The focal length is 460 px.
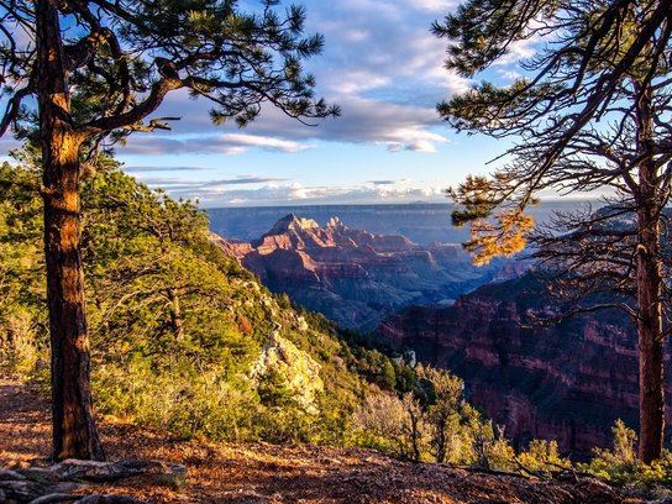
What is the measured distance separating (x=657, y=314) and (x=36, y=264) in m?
17.6

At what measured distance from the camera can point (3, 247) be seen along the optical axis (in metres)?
17.6

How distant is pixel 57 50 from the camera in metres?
5.12

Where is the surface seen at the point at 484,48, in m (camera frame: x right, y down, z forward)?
(1.90, -2.59, 5.66)

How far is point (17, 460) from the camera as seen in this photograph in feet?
18.2

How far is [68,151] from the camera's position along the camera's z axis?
5.14 meters

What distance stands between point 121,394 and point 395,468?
510 cm

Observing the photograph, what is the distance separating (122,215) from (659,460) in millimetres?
14813

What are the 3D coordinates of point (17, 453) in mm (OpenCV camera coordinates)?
(-3990, 2536, 6009)

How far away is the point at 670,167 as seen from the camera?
646 cm

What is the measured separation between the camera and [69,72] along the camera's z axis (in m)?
5.36

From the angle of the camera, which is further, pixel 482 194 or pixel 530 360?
pixel 530 360

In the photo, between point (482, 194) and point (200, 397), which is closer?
point (482, 194)

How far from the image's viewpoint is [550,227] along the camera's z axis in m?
7.51

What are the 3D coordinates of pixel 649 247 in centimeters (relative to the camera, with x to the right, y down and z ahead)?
(511, -8, 721)

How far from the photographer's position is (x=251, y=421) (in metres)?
8.54

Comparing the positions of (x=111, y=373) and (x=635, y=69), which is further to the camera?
(x=111, y=373)

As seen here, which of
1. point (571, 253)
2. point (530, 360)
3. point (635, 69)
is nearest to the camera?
point (635, 69)

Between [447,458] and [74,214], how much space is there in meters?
14.5

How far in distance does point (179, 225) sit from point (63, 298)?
10795 millimetres

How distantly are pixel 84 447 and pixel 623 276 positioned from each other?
8766mm

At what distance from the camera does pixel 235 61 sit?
5.86m

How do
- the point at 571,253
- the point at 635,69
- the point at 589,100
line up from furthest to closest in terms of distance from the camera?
the point at 571,253 > the point at 635,69 > the point at 589,100
